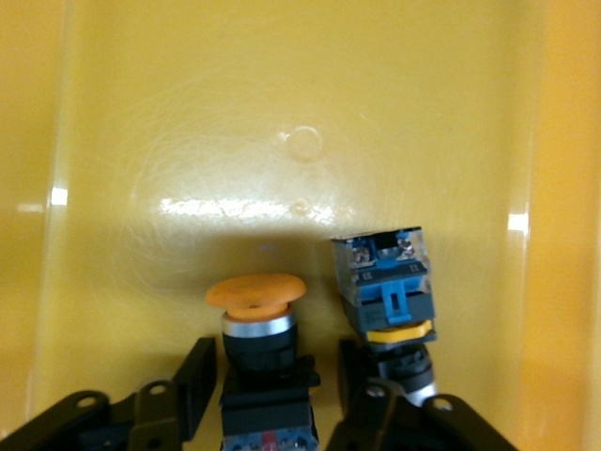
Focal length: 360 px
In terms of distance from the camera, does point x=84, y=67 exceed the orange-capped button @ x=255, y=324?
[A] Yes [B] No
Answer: A
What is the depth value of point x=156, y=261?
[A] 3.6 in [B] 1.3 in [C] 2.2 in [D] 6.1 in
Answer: D
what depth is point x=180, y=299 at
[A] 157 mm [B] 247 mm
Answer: A
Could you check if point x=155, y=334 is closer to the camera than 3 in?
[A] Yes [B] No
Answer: B
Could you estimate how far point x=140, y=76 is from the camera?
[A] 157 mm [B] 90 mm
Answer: A
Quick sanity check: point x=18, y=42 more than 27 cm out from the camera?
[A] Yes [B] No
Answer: B
